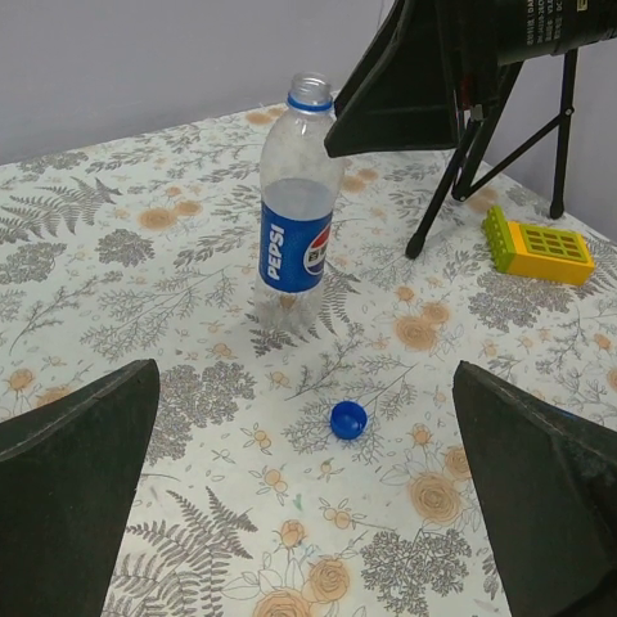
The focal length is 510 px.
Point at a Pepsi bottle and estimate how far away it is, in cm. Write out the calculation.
Location: (300, 176)
Edge pixels: (262, 195), (333, 207)
Size in pixels = √((333 - 262)² + (207 - 195)²) = 72 px
Physical size ≈ 5.4 cm
Depth = focal length × physical size / size in pixels = 510 × 5.4 / 72 = 38.2 cm
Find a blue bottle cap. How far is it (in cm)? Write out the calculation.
Location: (348, 418)
Edge pixels: (348, 401), (348, 438)
Size in pixels = 438 - 401 = 37 px
Physical size ≈ 3.1 cm
Depth = focal length × physical size / size in pixels = 510 × 3.1 / 37 = 42.7 cm
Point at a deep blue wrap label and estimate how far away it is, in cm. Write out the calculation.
Location: (293, 244)
Edge pixels: (259, 245), (324, 255)
Size in pixels = √((324 - 259)² + (255 - 245)²) = 66 px
Physical size ≈ 5.4 cm
Depth = focal length × physical size / size in pixels = 510 × 5.4 / 66 = 41.7 cm
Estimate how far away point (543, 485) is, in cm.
9.2
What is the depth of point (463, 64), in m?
0.25
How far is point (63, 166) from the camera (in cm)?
61.6
